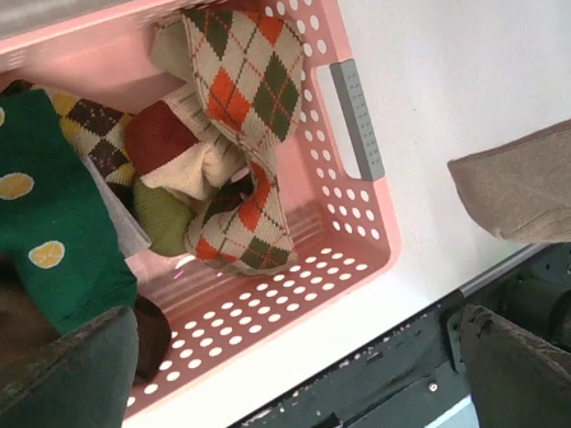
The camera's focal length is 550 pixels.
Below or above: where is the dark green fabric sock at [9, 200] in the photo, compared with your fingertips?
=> above
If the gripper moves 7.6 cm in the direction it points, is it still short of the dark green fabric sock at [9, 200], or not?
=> yes
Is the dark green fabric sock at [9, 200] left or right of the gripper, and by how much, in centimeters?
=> left by 14.6 cm
